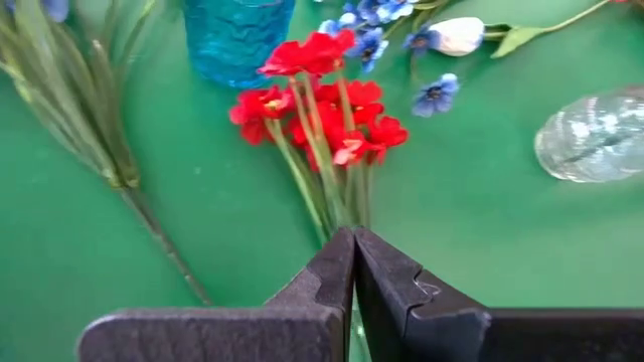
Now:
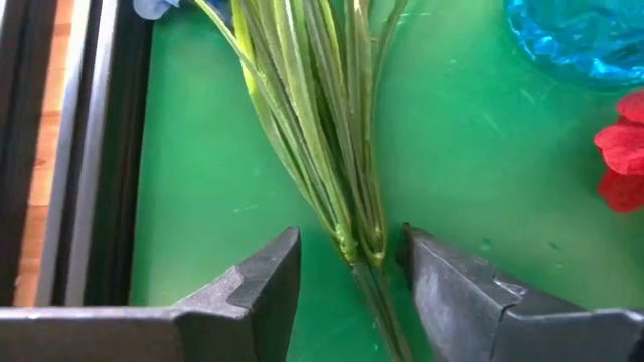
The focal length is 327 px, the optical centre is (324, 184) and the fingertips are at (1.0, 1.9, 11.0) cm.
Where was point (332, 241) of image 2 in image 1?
[103, 178]
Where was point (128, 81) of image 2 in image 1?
out of view
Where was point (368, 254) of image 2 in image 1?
[127, 181]
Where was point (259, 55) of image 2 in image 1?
[31, 79]
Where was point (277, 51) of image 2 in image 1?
[44, 76]
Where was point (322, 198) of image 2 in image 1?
[92, 155]
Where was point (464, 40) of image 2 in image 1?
[171, 71]
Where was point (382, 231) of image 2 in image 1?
[135, 169]
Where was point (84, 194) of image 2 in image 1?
out of view
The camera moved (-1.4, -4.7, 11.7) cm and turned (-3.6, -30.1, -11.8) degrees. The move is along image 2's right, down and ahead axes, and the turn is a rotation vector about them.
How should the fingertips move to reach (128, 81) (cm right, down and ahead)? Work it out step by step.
Same point in image 1: out of view, so can't triangulate
Estimated depth ≈ 13.1 cm
Right of the camera ≈ -8.0 cm
Down from the camera ≈ -4.1 cm
Offset = (right, down, depth) − fingertips = (-8.0, -4.1, 13.1) − (1.0, 1.9, 11.0) = (-9.0, -6.0, 2.1) cm
If I closed now, would that point be between the fingertips? no
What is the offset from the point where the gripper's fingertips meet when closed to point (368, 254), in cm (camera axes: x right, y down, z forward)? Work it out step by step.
Same point in image 1: (127, 181)
Lens distortion: small
With the camera's turn undone = (127, 181) rotated by (3.6, 30.1, 11.8) degrees = (323, 144)
Disparity in y = 144 − 254 = -110 px
Pixels from centre = 144 − 184 = -40 px
Depth = (focal length × move down − pixels from centre × move ahead) / disparity = (327 × (-4.7) − (-40) × 11.7) / (-110) = (-1536.9 − (-468)) / (-110) = -1068.9 / (-110) = 9.7 cm
Right of the camera = (x − centre x) × depth / focal length = (368 − 324) × 9.7 / 327 = 1.3 cm
Down from the camera = (y − centre y) × depth / focal length = (254 − 184) × 9.7 / 327 = 2.1 cm
Offset = (right, down, depth) − fingertips = (1.3, 2.1, 9.7) − (1.0, 1.9, 11.0) = (0.3, 0.2, -1.3) cm
If I closed now, would that point be between the fingertips? yes
